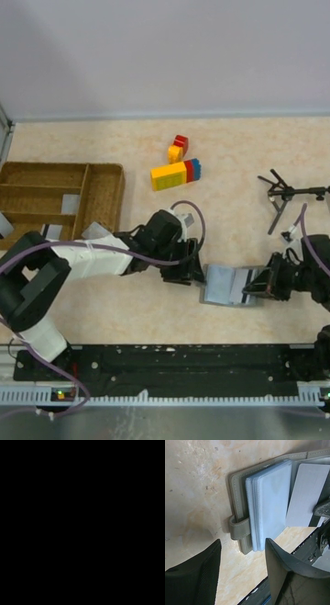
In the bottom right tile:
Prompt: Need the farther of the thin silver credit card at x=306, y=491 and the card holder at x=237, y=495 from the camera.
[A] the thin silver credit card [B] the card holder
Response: A

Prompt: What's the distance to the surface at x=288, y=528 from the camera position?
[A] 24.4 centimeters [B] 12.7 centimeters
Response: A

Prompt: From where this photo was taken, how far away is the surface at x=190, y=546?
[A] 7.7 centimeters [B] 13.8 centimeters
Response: B

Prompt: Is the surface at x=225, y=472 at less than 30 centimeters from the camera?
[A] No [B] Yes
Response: B

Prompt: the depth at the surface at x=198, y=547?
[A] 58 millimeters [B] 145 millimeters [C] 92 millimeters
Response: B

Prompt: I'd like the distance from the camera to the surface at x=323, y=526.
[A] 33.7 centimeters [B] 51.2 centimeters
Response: A

